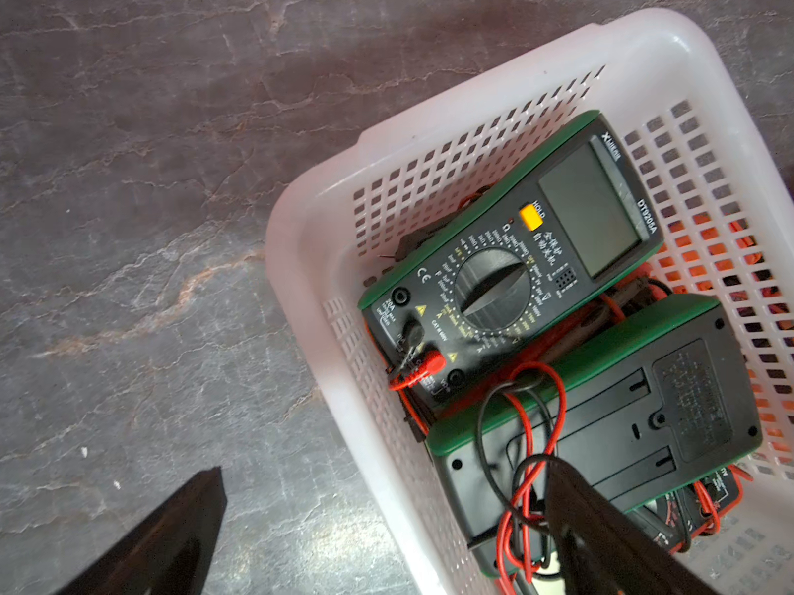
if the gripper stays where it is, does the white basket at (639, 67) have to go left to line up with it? Yep.
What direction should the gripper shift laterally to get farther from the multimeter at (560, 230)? Left.
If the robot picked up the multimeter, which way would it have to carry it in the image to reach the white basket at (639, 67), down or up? Up.
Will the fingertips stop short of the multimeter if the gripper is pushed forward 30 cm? Nope.
